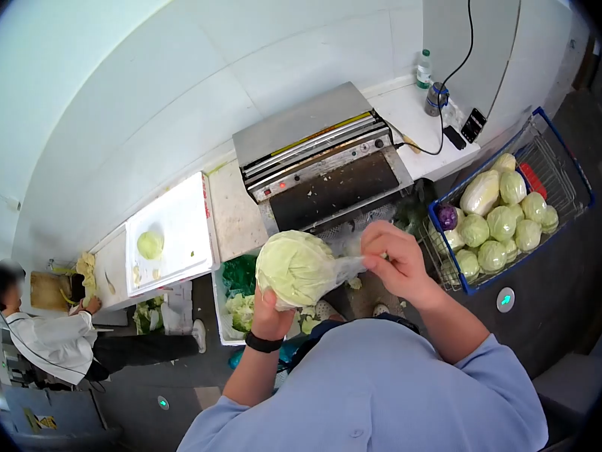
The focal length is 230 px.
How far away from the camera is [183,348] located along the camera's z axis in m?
1.21

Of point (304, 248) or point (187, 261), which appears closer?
point (304, 248)

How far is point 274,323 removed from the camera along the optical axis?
1.162ft

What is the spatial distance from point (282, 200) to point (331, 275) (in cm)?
43.5

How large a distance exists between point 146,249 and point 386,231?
96.8 cm

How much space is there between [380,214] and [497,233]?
0.63m

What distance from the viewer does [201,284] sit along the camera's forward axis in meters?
1.75

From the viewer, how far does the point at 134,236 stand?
102.5 centimetres

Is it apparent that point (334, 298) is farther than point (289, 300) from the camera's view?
Yes

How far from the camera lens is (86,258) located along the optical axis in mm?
1146

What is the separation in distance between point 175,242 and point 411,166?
1.00m

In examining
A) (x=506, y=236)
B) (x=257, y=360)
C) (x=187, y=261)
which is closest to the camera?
(x=257, y=360)

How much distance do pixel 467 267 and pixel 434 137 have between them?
50.0 centimetres

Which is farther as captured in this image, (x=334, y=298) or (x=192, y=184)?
(x=334, y=298)

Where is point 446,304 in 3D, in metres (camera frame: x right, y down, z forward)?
(0.218, 0.118, 0.282)

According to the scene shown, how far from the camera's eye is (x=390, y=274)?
0.862 feet

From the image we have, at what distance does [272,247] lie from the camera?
325 millimetres

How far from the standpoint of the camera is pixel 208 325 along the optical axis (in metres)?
1.61

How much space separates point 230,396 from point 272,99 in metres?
0.89

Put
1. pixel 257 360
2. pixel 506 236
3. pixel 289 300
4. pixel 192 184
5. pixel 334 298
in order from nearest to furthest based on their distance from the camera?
pixel 289 300, pixel 257 360, pixel 506 236, pixel 192 184, pixel 334 298

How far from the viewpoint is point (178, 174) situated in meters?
0.99

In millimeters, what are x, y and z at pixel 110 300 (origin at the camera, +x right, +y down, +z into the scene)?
(-1147, 461, 993)

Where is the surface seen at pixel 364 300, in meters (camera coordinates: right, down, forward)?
(0.395, 0.464, 1.348)
